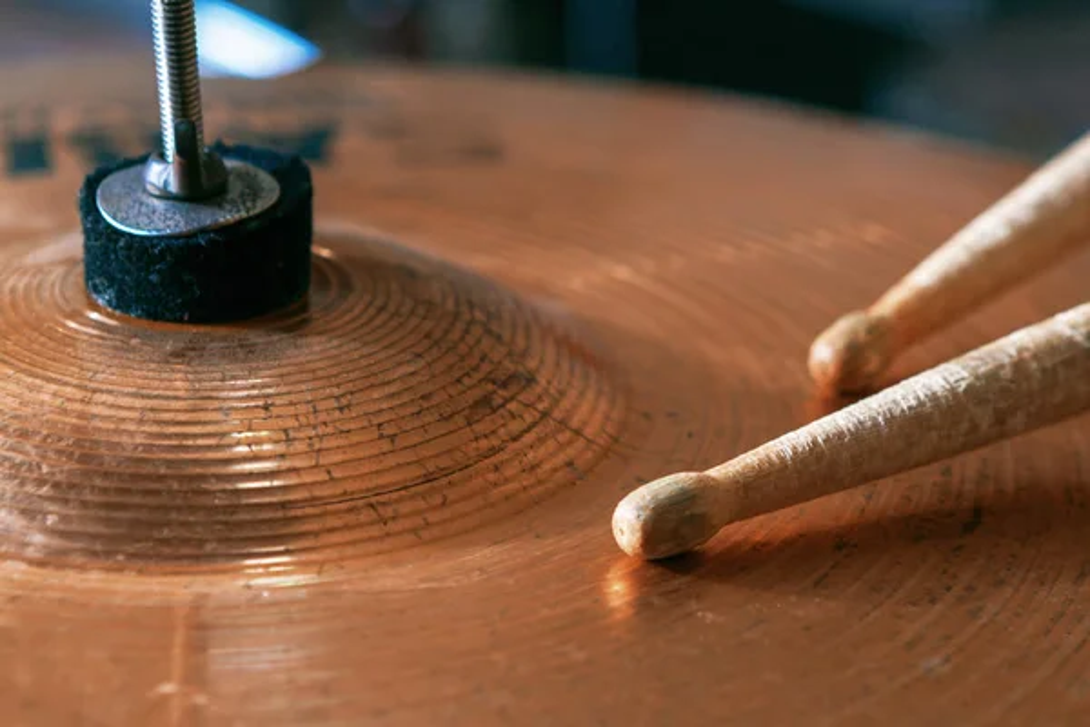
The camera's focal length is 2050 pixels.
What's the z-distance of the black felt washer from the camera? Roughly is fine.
about 26 cm
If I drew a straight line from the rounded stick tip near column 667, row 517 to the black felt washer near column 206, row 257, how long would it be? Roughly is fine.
about 7 cm
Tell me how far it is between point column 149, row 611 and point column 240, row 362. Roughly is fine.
about 4 cm
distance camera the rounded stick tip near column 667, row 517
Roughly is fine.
about 24 cm
